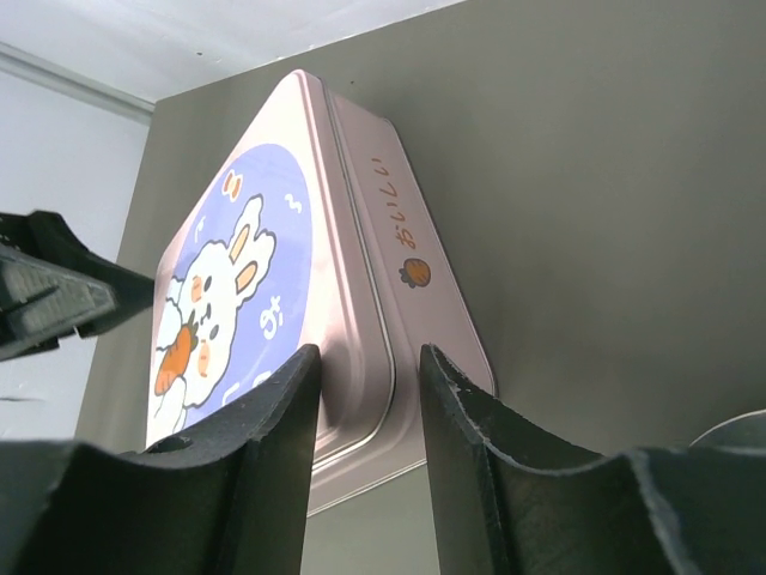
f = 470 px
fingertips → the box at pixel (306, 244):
4.9 cm.
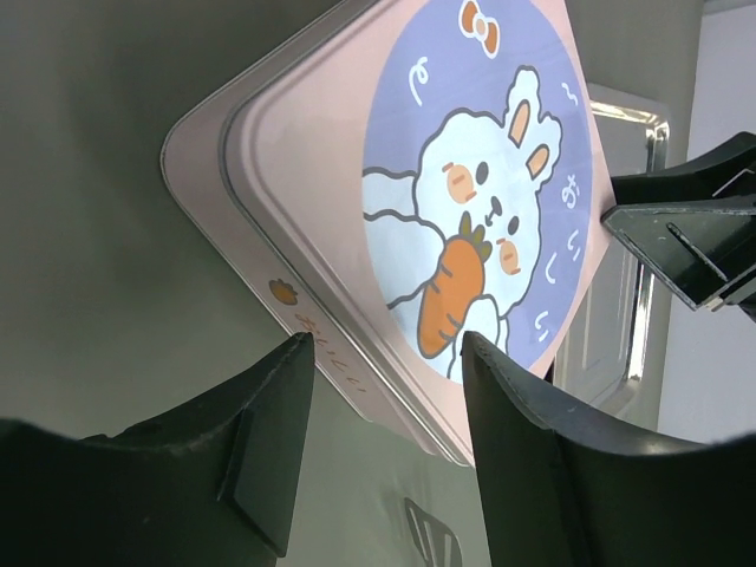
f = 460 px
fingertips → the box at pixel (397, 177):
5.3 cm.
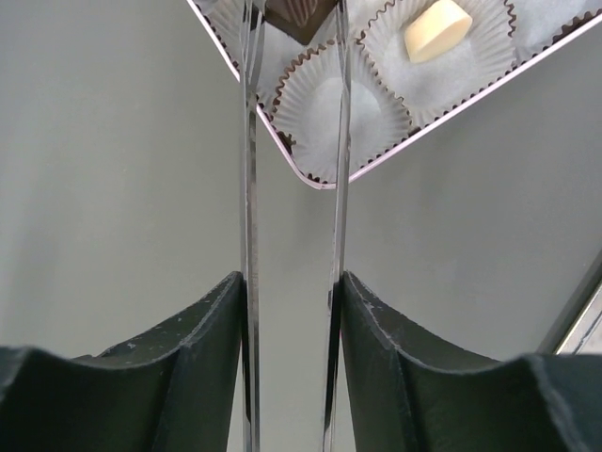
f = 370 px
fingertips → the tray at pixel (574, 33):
16.1 cm.
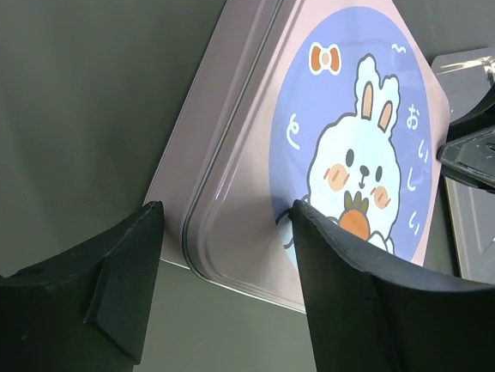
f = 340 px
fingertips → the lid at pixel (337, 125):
6.9 cm.
